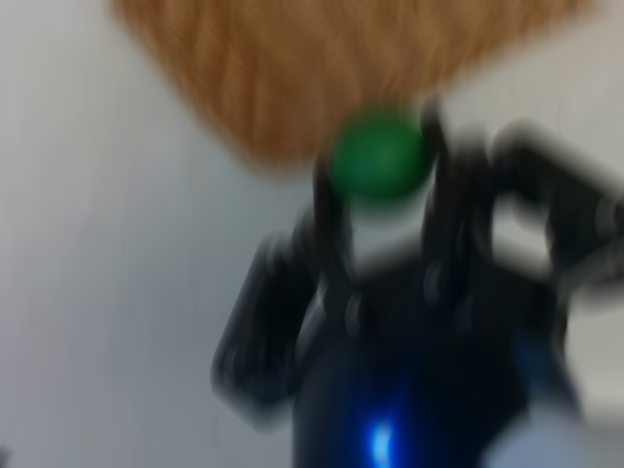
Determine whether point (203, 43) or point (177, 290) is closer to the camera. Point (203, 43)
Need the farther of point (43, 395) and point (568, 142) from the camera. Point (43, 395)
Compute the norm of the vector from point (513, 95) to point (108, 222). Roughly 11.9 inches
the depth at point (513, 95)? Roughly 15.3 inches
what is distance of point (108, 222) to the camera Roughly 17.8 inches
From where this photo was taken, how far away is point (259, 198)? Roughly 17.3 inches
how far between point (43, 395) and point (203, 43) Roughly 15.8 inches
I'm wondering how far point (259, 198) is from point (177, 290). Roughly 4.6 inches
